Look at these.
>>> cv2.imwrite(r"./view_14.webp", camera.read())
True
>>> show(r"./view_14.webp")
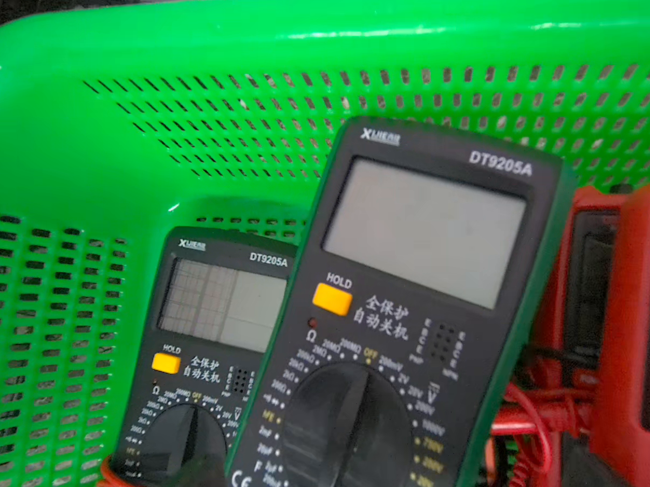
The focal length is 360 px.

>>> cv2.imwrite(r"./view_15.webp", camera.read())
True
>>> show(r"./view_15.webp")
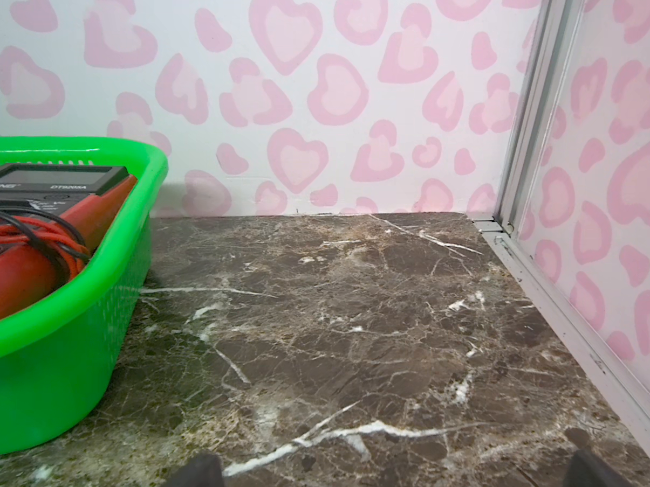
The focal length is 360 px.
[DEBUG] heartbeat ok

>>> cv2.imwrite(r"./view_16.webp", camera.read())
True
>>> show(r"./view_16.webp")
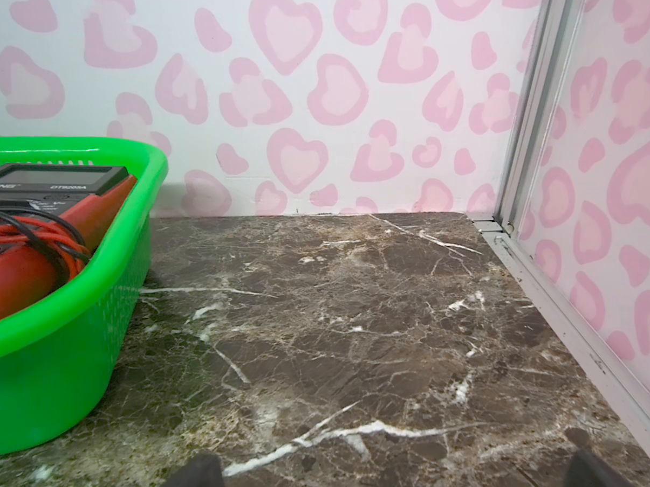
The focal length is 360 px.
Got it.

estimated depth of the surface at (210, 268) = 14.9 inches
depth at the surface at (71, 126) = 18.1 inches
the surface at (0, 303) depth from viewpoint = 7.3 inches
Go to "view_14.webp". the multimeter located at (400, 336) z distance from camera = 4.3 inches
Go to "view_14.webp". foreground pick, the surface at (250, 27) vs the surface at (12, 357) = the surface at (250, 27)
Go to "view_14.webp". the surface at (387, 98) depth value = 5.4 inches
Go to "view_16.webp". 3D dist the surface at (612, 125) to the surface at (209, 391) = 16.9 inches
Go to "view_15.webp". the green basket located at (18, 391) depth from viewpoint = 7.8 inches
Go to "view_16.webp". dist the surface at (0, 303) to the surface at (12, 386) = 1.5 inches
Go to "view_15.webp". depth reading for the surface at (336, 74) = 17.1 inches
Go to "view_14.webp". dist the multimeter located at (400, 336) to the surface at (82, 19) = 6.1 inches
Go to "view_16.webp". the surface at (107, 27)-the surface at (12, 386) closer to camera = the surface at (12, 386)
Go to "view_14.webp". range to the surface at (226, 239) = 7.7 inches
